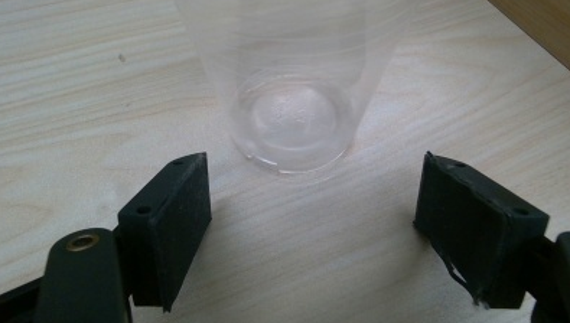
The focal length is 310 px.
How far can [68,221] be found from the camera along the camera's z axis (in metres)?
0.106

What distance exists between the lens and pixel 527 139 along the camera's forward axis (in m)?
0.118

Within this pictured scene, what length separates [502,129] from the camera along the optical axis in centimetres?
12.1

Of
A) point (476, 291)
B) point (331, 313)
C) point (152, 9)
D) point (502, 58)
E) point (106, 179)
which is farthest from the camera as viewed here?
point (152, 9)

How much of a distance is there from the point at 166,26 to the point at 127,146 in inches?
2.75

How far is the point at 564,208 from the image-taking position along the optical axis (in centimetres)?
10.4

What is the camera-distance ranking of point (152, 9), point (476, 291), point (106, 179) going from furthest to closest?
point (152, 9) → point (106, 179) → point (476, 291)

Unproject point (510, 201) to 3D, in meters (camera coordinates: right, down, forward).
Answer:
(0.047, 0.008, 0.065)

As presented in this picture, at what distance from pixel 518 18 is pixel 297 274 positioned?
0.521 ft

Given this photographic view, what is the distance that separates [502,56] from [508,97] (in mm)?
25

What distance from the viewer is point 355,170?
0.113 meters

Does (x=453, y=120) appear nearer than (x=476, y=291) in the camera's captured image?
No

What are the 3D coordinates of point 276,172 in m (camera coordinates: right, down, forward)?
(-0.003, 0.004, 0.114)

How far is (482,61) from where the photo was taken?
0.456 ft

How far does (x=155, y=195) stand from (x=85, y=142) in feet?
0.245

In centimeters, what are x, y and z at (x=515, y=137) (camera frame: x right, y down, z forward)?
(8.9, -0.9, 11.9)

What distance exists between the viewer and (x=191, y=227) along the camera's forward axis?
0.078m

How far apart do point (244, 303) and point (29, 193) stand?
0.087 metres

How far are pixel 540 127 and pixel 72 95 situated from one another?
0.192 metres

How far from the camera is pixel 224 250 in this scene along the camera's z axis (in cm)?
10.0

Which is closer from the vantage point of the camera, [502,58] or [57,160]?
[57,160]

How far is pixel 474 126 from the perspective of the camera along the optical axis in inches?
4.80
